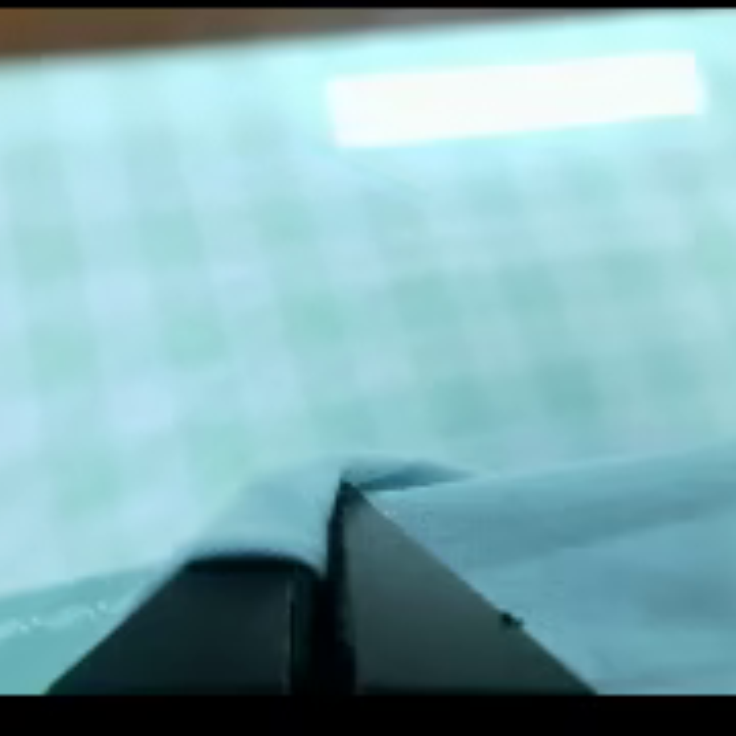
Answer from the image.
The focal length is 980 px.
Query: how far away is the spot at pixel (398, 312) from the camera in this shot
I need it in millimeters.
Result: 634 mm.
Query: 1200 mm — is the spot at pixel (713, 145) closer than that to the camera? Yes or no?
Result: Yes.
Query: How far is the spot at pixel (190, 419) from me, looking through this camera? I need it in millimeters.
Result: 574 mm.
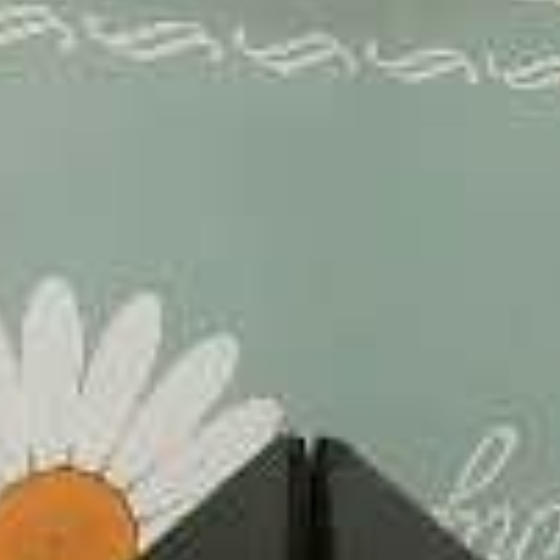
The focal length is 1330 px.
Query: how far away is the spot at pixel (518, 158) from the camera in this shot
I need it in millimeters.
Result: 336 mm.
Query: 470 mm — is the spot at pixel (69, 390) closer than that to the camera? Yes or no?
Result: Yes.
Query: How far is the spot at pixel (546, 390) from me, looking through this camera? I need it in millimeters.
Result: 344 mm.
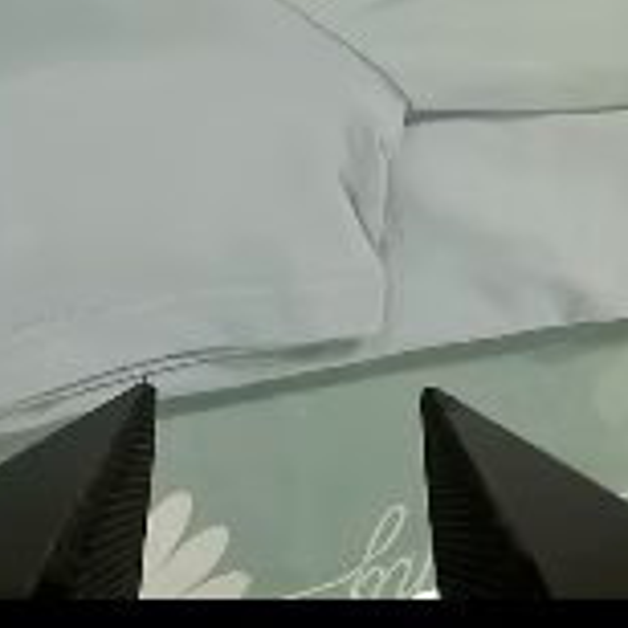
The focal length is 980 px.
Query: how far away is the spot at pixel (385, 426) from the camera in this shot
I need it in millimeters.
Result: 356 mm.
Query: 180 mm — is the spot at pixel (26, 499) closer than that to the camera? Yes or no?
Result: Yes.
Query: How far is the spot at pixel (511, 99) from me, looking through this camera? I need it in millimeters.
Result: 356 mm.
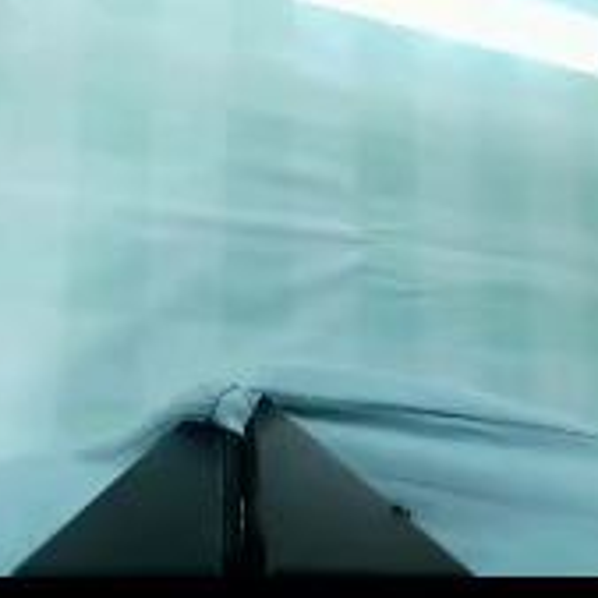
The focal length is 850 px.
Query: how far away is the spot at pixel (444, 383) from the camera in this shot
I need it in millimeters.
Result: 446 mm.
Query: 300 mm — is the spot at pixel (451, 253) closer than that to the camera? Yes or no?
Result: No.
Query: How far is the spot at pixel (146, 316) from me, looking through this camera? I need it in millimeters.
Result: 391 mm.
